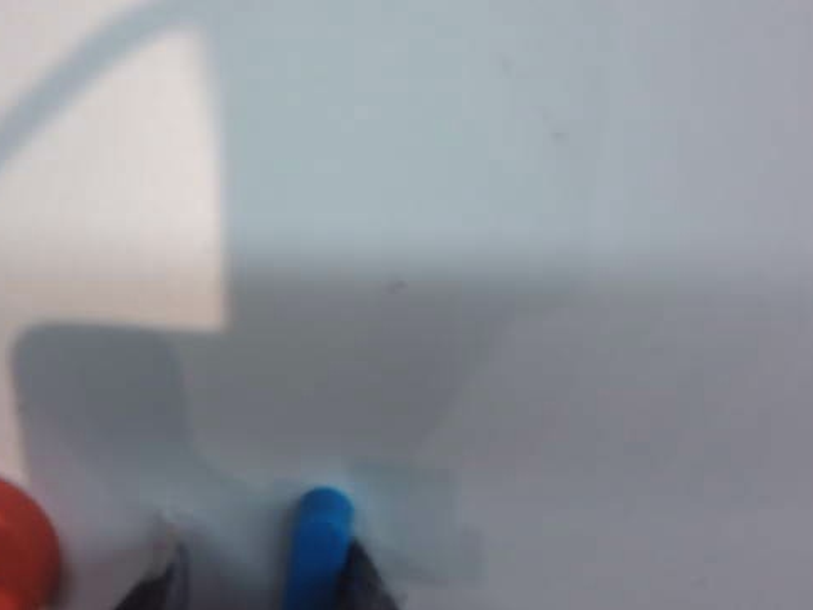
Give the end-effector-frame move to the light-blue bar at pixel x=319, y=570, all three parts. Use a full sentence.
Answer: The move that takes the tool tip to the light-blue bar at pixel x=319, y=570, in its own frame, is 0.3 inches to the right, 0.1 inches down and 0.0 inches forward.
